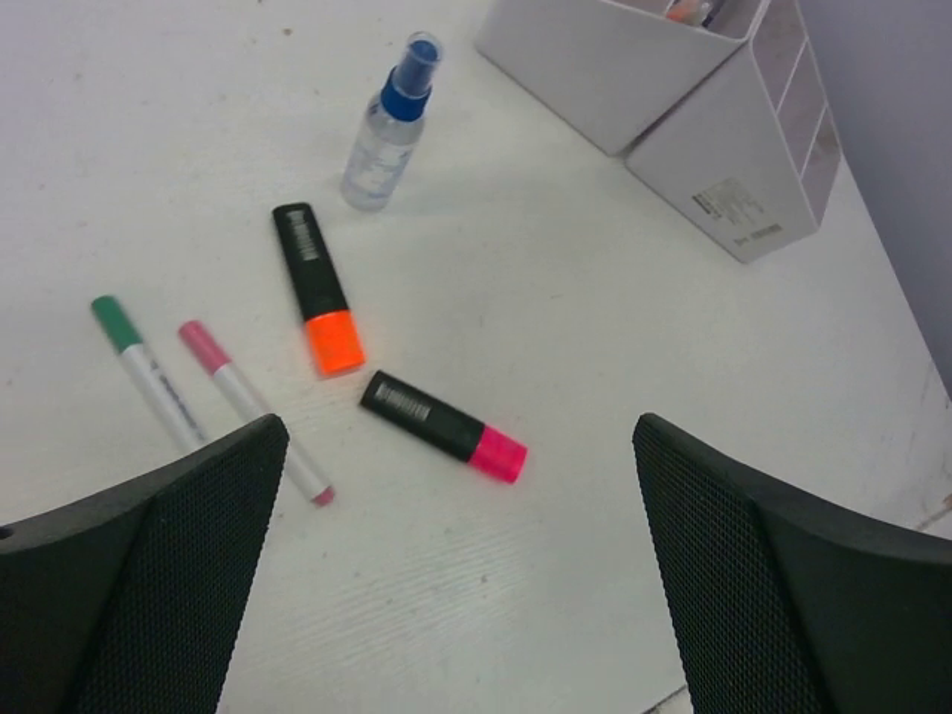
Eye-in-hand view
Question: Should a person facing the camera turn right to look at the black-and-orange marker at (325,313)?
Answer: Yes.

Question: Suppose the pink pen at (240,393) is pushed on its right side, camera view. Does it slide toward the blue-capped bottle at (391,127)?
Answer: No.

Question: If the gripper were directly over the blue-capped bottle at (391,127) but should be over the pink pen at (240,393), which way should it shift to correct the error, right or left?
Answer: Left.

